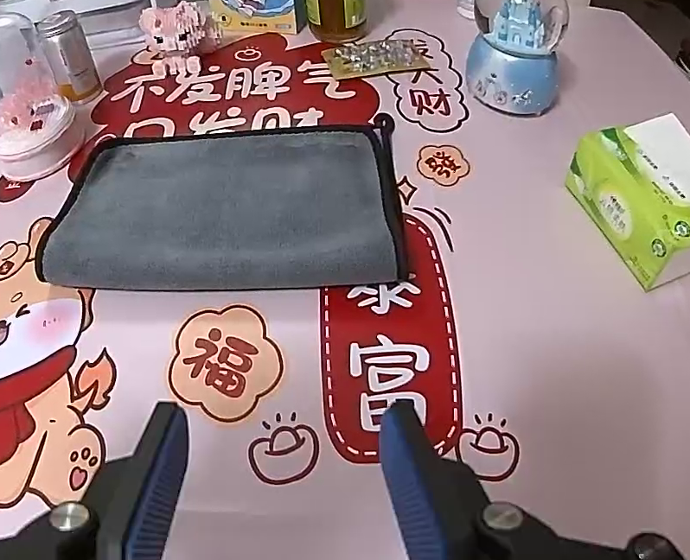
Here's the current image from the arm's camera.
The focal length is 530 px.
Which of the snow globe at pixel <520, 42> or the pink tablecloth at pixel <584, 375> is the shorter distance from the camera?

The pink tablecloth.

Quick one: depth of the green tissue pack at pixel <649, 206> (meters)?

Approximately 0.369 m.

Let me know whether the surface at <605, 117> is farther from the camera than 1.3 m.

No.

Determine the distance from the snow globe at pixel <520, 42> to the green tissue pack at pixel <649, 206>. I need it in meters.

Approximately 0.220 m.

Find the difference in distance from the camera, the surface at <46, 247> versus the surface at <655, 442>. I need it in meters.

Approximately 0.058 m.

